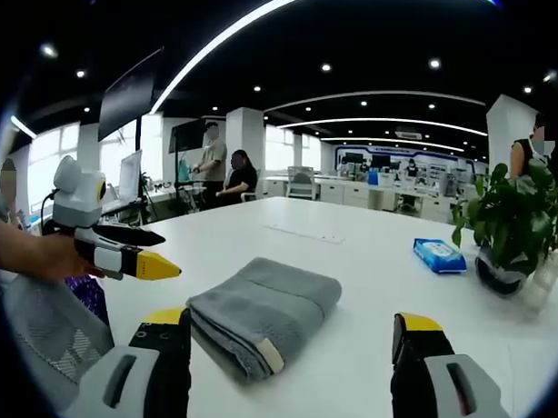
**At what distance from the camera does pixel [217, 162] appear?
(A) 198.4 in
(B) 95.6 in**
(B)

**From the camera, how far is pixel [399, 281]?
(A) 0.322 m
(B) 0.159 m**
(A)

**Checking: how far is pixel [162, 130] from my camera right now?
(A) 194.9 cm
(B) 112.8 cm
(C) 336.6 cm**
(C)

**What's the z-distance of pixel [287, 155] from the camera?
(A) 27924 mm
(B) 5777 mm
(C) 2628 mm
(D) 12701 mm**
(B)

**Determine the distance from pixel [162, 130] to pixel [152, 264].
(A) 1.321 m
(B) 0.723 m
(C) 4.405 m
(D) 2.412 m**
(C)

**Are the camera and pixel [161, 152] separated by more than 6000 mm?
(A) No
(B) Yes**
(A)

